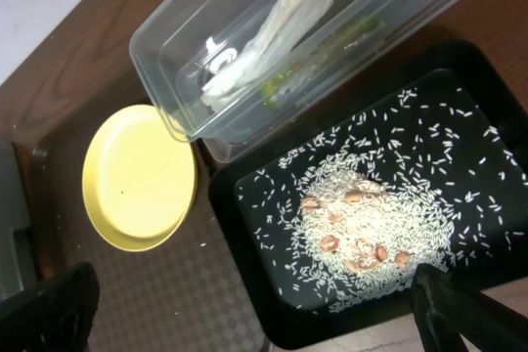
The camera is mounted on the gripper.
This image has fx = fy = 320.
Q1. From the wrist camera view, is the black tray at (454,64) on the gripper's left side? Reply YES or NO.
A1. NO.

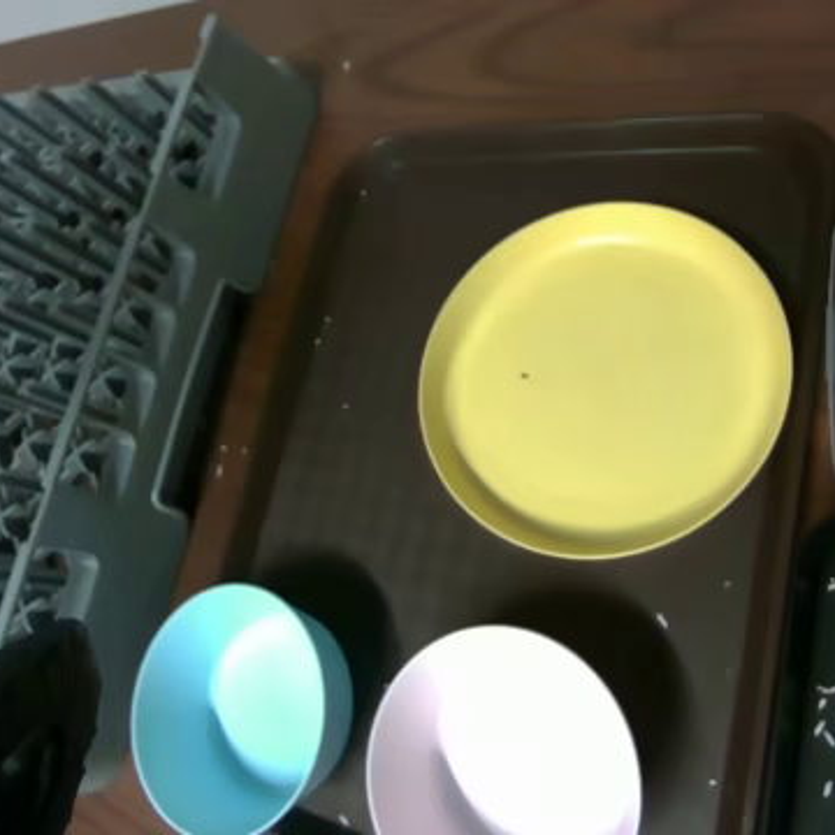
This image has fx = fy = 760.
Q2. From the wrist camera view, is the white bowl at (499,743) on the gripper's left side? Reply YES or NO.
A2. NO.

